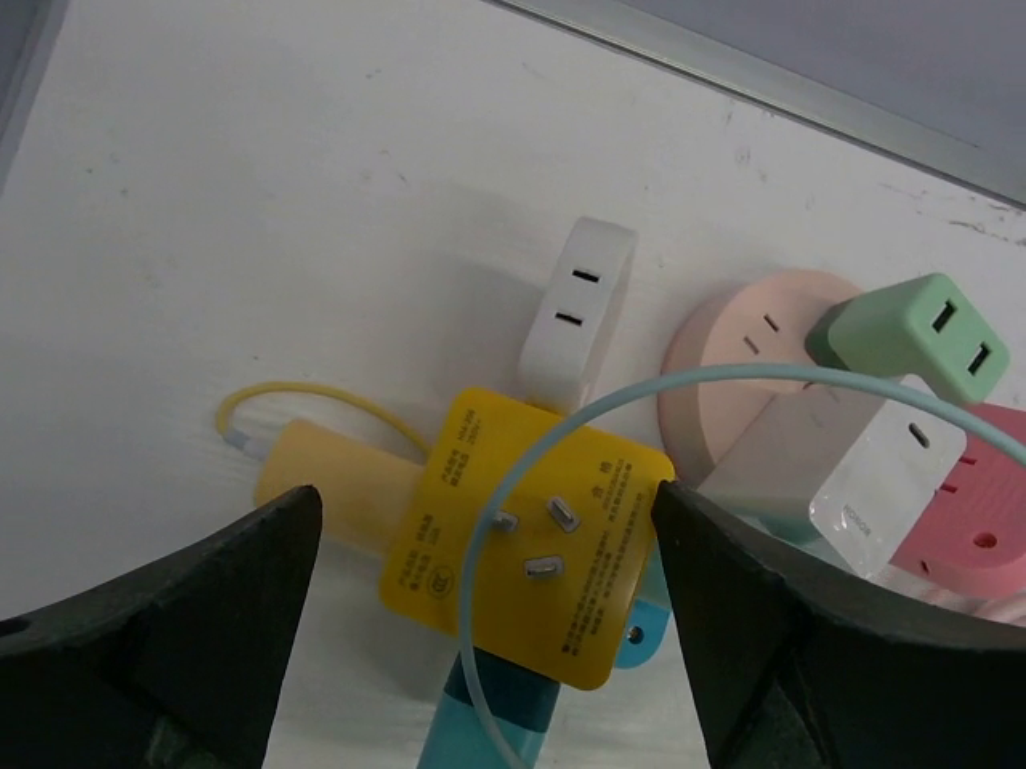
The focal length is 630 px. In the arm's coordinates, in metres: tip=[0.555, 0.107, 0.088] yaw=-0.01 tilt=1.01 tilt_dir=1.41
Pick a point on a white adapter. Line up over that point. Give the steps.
White adapter: pixel (582, 303)
Going straight down, the gripper lands at: (484, 492)
Error right in the picture ~ 0.024 m
Error up in the picture ~ 0.047 m
Picture right, in the arm's axes = (cos(yaw), sin(yaw)) = (cos(-0.01), sin(-0.01)) = (1.000, -0.010)
Picture up, in the arm's axes = (-sin(yaw), cos(yaw)) = (0.010, 1.000)
Move = error right * picture right + error up * picture up = 0.024 * (1.000, -0.010) + 0.047 * (0.010, 1.000) = (0.024, 0.047) m
Target = tip + move = (0.555, 0.107) + (0.024, 0.047) = (0.579, 0.154) m
Length of the move = sqrt(0.024**2 + 0.047**2) = 0.053 m
Lined up already (within 0.02 m)? 0.053 >= 0.02, so no
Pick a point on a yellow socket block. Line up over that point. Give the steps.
Yellow socket block: pixel (557, 625)
Going straight down, the gripper lands at: (484, 492)
Error right in the picture ~ 0.016 m
Error up in the picture ~ -0.031 m
Picture right, in the arm's axes = (cos(yaw), sin(yaw)) = (cos(-0.01), sin(-0.01)) = (1.000, -0.010)
Picture up, in the arm's axes = (-sin(yaw), cos(yaw)) = (0.010, 1.000)
Move = error right * picture right + error up * picture up = 0.016 * (1.000, -0.010) + (-0.031) * (0.010, 1.000) = (0.016, -0.031) m
Target = tip + move = (0.555, 0.107) + (0.016, -0.031) = (0.571, 0.076) m
Length of the move = sqrt(0.016**2 + (-0.031)**2) = 0.035 m
Lined up already (within 0.02 m)? 0.035 >= 0.02, so no
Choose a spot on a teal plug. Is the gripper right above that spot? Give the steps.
Teal plug: pixel (917, 327)
Going straight down, the gripper lands at: (484, 492)
Error right in the picture ~ 0.132 m
Error up in the picture ~ 0.049 m
Picture right, in the arm's axes = (cos(yaw), sin(yaw)) = (cos(-0.01), sin(-0.01)) = (1.000, -0.010)
Picture up, in the arm's axes = (-sin(yaw), cos(yaw)) = (0.010, 1.000)
Move = error right * picture right + error up * picture up = 0.132 * (1.000, -0.010) + 0.049 * (0.010, 1.000) = (0.132, 0.048) m
Target = tip + move = (0.555, 0.107) + (0.132, 0.048) = (0.687, 0.155) m
Length of the move = sqrt(0.132**2 + 0.048**2) = 0.140 m
Lined up (within 0.02 m)? 0.140 >= 0.02, so no
